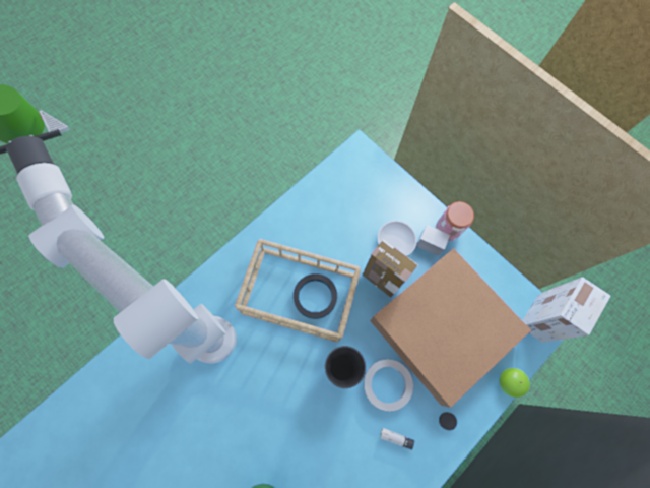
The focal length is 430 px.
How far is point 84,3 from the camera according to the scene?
7.566 feet

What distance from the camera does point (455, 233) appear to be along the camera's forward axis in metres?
0.995

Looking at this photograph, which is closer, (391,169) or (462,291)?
(462,291)

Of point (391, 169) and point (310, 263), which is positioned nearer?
point (310, 263)

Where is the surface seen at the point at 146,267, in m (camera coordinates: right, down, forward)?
(-0.775, 0.104, 1.879)

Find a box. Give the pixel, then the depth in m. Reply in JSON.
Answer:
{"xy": [388, 267], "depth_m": 0.850}

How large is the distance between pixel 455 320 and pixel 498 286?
17.7 centimetres

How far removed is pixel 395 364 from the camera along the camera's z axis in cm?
94.1

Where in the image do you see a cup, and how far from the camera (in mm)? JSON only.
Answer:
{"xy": [345, 367], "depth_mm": 955}

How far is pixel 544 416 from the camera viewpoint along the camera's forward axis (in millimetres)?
1496

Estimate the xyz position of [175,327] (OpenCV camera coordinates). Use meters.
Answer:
(-0.204, 0.114, 0.587)

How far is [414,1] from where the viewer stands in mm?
2367

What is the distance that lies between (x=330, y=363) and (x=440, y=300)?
10.83 inches

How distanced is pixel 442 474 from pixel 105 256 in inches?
30.66

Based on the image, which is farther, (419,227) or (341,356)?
(419,227)

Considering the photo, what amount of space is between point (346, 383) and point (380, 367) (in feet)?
0.303

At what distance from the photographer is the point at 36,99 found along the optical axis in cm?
212.1

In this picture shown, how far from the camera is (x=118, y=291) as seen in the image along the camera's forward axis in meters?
0.617

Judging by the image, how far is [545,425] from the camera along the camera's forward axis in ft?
4.730
